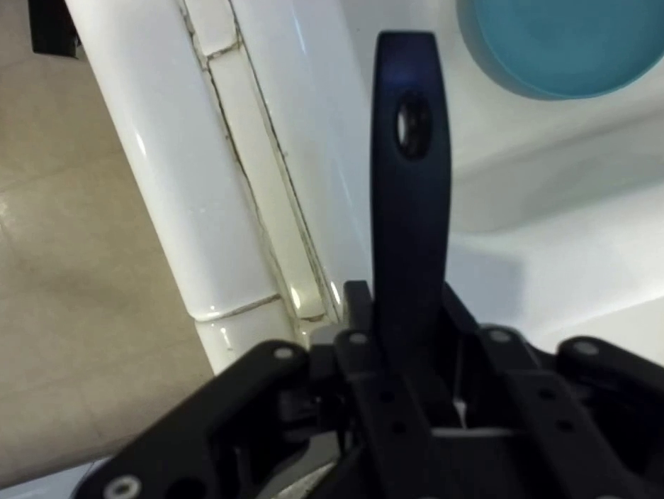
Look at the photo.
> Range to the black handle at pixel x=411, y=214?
5.2 in
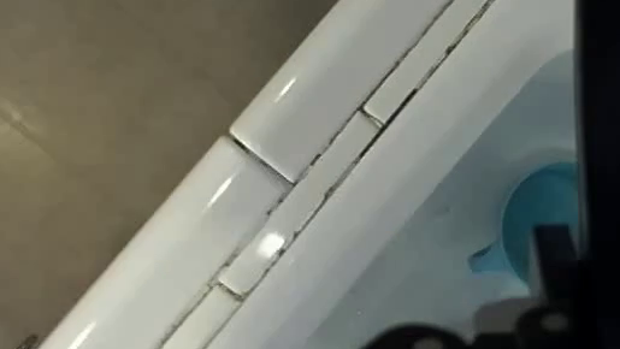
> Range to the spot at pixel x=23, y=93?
55.1 in
